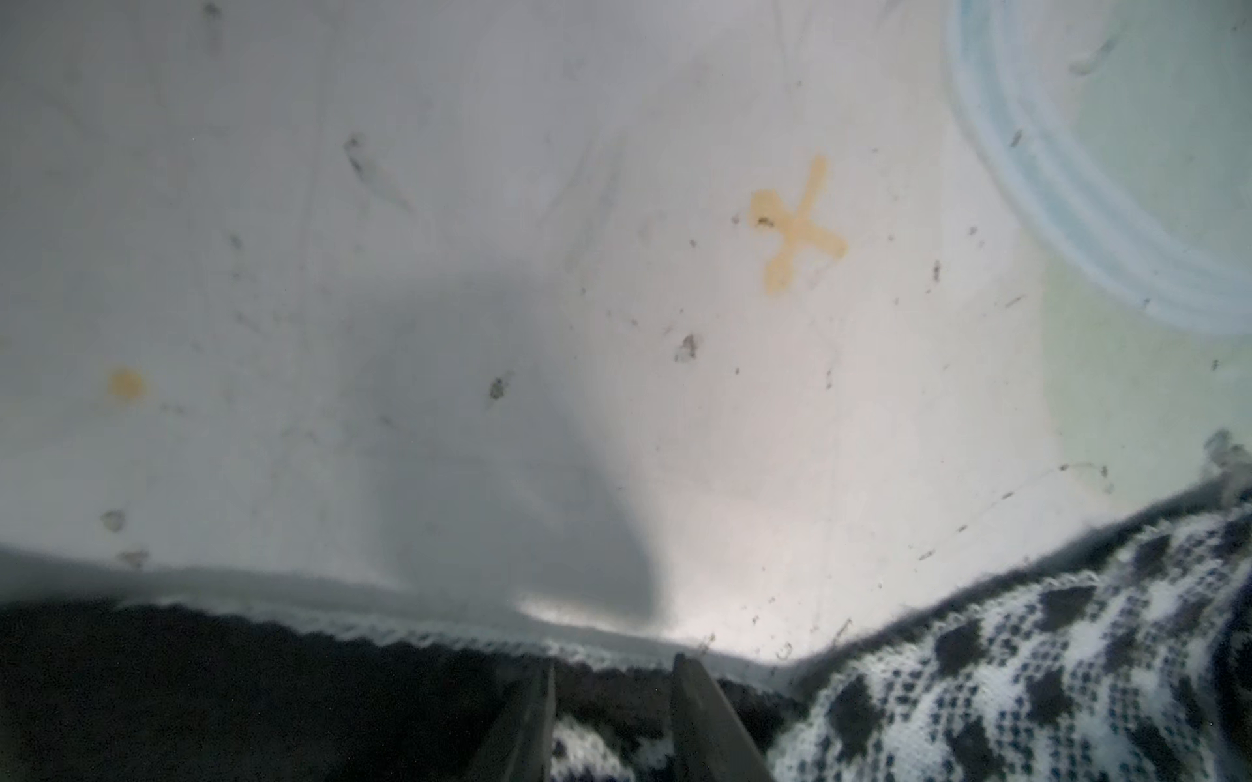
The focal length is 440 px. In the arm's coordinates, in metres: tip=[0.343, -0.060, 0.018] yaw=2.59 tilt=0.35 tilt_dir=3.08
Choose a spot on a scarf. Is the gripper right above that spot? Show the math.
Scarf: at (1017, 678)
Where the gripper would land: (608, 654)
Offset right in the picture: about 0.135 m
Offset up in the picture: about -0.042 m
Picture right, in the arm's axes = (cos(yaw), sin(yaw)) = (cos(2.59), sin(2.59)) = (-0.852, 0.524)
Picture up, in the arm's axes = (-sin(yaw), cos(yaw)) = (-0.524, -0.852)
Move = offset right * picture right + offset up * picture up = 0.135 * (-0.852, 0.524) + (-0.042) * (-0.524, -0.852) = (-0.093, 0.107) m
Target = tip + move = (0.343, -0.060) + (-0.093, 0.107) = (0.250, 0.047) m
Distance to move = sqrt((-0.093)^2 + 0.107^2) = 0.142 m
Lined up (within 0.02 m)? 0.142 >= 0.02, so no
